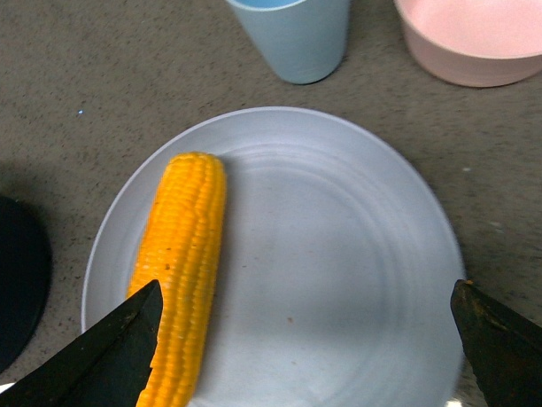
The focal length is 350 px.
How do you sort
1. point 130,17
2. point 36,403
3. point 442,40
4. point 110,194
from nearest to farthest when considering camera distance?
point 36,403
point 442,40
point 110,194
point 130,17

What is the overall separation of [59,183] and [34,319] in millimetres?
112

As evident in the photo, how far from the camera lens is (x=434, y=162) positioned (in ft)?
0.711

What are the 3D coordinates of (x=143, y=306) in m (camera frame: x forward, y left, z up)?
(0.087, 0.032, -0.026)

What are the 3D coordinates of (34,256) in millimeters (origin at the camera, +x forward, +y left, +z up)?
(265, 180, -41)

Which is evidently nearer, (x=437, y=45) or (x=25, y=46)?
(x=437, y=45)

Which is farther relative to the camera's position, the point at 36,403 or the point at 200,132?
the point at 200,132

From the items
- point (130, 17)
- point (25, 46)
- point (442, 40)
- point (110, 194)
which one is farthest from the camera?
point (25, 46)

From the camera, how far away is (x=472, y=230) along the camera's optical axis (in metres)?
0.200

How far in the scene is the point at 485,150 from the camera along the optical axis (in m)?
0.211

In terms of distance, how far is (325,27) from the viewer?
204 mm

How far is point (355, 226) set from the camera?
8.36 inches

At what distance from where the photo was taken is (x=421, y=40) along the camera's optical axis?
0.671ft

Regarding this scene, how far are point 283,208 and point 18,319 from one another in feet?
0.672

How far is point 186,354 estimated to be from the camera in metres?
0.187

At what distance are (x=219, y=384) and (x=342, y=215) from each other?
126 millimetres

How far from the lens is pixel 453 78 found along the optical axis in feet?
0.719

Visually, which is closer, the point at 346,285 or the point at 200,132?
the point at 346,285

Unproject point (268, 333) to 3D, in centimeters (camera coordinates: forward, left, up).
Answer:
(20.9, 0.1, -7.8)

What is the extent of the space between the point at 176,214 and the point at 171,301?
4.8 cm

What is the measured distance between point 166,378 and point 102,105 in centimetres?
23.9

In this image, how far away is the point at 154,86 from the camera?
11.79 inches

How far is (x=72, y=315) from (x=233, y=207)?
150 mm
